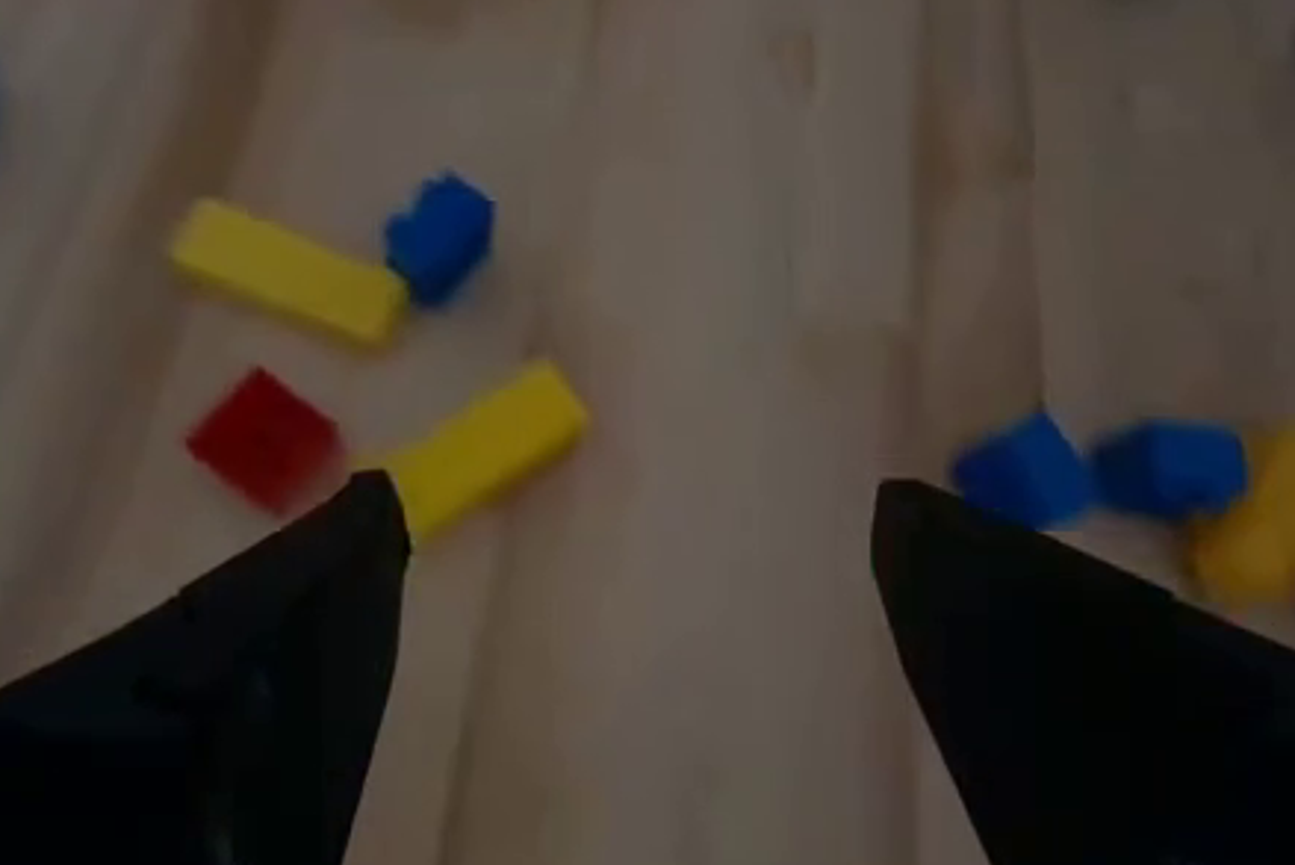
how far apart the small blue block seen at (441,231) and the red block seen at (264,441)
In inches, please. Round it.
About 3in.
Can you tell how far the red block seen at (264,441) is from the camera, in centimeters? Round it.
About 27cm.
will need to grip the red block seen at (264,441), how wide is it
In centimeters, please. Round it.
About 3cm.
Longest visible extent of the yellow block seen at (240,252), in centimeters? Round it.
About 8cm.
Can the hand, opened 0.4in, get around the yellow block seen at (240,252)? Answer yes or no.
No.
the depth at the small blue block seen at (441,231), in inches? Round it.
About 12in.
